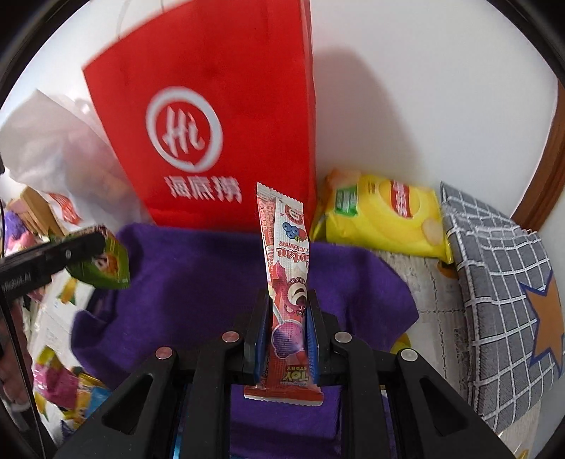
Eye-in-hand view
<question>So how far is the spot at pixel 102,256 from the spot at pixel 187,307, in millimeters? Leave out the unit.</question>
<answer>112</answer>
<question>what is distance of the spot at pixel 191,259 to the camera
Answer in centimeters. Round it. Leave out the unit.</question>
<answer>25</answer>
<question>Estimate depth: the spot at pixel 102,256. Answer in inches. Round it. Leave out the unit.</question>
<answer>5</answer>
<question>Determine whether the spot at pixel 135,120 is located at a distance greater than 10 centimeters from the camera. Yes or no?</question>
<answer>Yes</answer>
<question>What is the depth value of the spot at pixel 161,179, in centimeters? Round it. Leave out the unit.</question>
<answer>21</answer>
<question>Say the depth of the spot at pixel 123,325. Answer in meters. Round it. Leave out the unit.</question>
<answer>0.20</answer>
